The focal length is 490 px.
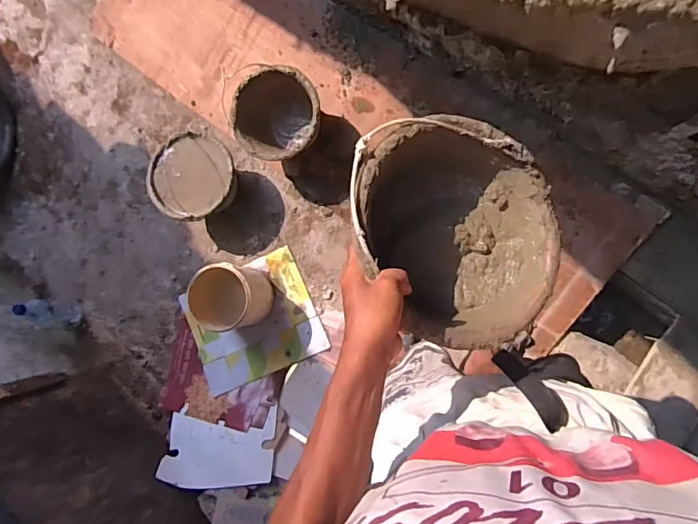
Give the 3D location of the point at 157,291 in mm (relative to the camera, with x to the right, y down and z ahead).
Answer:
(-604, 93, 1540)

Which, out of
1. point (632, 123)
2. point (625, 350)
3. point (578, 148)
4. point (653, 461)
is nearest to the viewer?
point (653, 461)

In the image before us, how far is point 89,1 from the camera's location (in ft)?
5.004

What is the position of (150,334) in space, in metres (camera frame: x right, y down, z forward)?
(-0.627, 0.228, 1.540)

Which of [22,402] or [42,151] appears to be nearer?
[22,402]

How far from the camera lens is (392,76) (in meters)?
1.331

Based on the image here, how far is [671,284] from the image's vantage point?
125.6 centimetres

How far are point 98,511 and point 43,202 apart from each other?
985mm

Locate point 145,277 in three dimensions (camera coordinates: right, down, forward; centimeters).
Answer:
(-63.6, 4.9, 152.9)

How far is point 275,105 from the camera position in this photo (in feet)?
4.596

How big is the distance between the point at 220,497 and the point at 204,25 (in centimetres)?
132.4

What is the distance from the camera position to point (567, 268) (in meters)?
1.235

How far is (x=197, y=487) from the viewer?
1302 millimetres

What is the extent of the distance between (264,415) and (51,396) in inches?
23.37

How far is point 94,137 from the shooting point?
1.562 meters

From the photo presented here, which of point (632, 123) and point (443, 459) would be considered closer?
point (443, 459)

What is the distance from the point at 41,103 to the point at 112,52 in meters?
0.280

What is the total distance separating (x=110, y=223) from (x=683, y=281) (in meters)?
1.667

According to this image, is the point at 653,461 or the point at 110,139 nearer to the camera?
the point at 653,461

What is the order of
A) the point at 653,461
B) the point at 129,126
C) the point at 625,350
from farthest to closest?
the point at 129,126
the point at 625,350
the point at 653,461

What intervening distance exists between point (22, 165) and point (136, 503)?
115.0 centimetres

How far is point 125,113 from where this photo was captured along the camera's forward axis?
5.057ft

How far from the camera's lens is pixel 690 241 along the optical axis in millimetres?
1194
